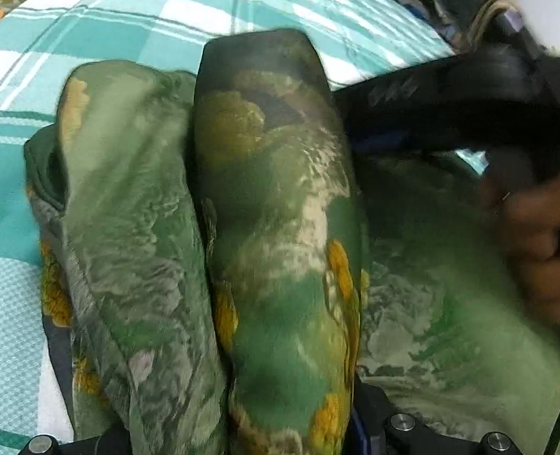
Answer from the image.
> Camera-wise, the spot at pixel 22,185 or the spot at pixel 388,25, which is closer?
The spot at pixel 22,185.
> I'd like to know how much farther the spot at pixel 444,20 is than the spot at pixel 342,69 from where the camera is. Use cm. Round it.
135 centimetres.
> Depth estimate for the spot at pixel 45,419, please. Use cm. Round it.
8 centimetres.
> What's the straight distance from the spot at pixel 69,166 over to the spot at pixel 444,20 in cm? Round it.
246 centimetres.
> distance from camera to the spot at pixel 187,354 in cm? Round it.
8 centimetres.
